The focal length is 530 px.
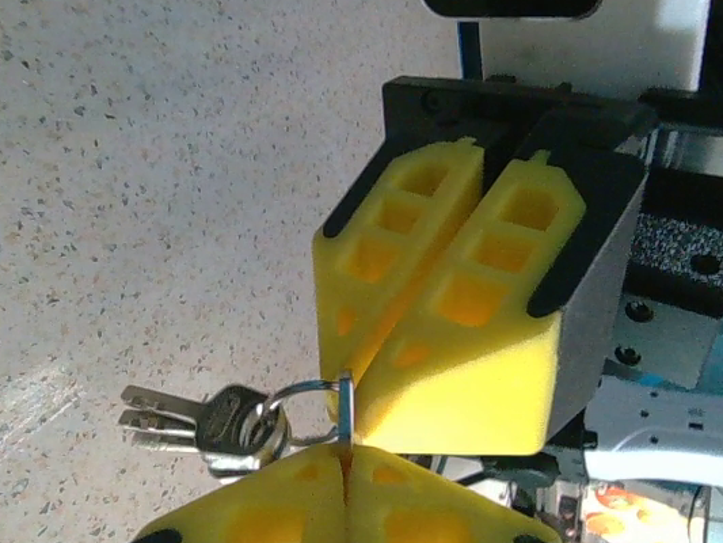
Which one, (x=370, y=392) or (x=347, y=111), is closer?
(x=370, y=392)

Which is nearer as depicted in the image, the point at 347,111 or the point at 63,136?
the point at 63,136

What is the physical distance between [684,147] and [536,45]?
44 mm

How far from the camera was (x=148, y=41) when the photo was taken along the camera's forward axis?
202 millimetres

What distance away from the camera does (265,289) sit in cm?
27.5

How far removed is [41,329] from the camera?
0.17 m

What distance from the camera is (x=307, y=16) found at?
30.3 centimetres

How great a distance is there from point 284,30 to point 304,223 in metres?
0.10

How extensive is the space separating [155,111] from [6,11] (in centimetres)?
6.0

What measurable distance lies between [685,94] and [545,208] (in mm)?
49

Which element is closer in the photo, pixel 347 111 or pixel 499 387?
pixel 499 387

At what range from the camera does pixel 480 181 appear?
115 mm

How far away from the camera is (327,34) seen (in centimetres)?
32.4

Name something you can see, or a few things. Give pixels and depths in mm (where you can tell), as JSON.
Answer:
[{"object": "table", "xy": [67, 162], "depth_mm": 173}, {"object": "key ring", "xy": [300, 395]}, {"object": "keys", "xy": [158, 413]}]

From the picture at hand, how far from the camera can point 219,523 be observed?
0.06 m

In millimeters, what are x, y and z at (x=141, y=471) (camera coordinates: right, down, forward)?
(-88, 80, 205)

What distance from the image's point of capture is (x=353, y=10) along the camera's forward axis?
35.4 cm

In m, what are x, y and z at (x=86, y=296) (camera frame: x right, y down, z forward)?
(-0.097, 0.009, 0.180)
